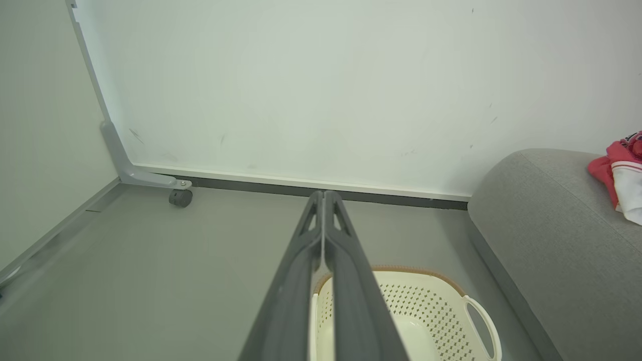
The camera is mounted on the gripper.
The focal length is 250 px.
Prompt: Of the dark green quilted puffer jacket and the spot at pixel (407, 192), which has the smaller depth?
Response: no dark green quilted puffer jacket in this image

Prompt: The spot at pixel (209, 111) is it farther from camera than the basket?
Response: yep

